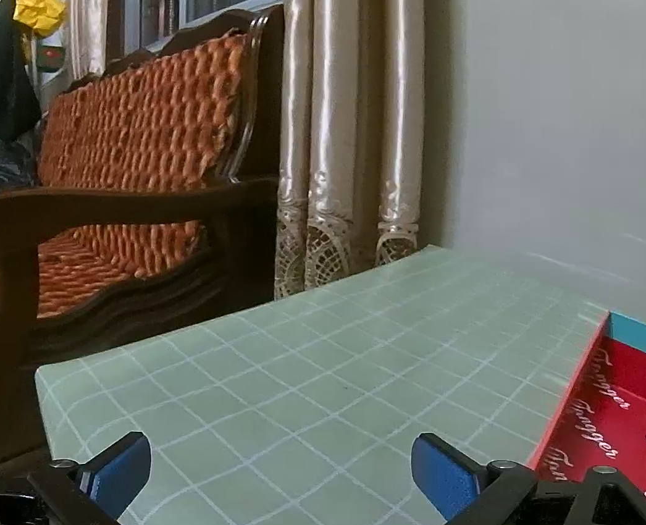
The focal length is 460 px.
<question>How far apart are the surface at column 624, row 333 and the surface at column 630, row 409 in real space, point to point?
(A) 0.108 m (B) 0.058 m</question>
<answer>(B)</answer>
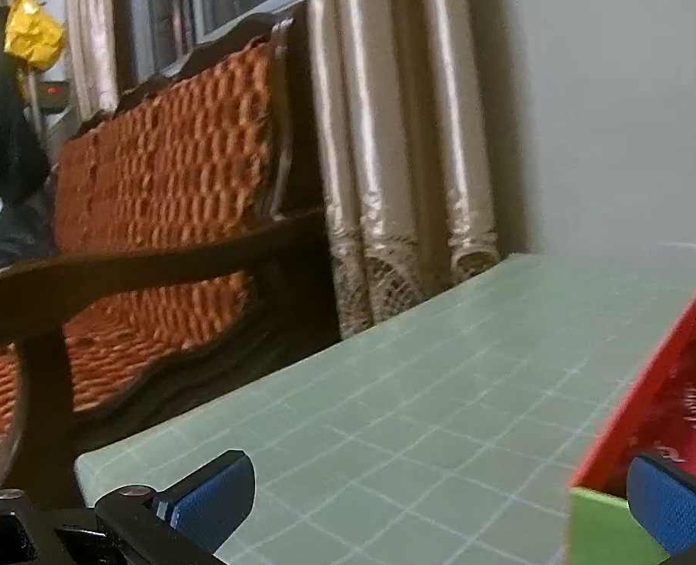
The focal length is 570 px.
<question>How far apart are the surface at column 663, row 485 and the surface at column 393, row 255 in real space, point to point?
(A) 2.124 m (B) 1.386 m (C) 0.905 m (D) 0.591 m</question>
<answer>(D)</answer>
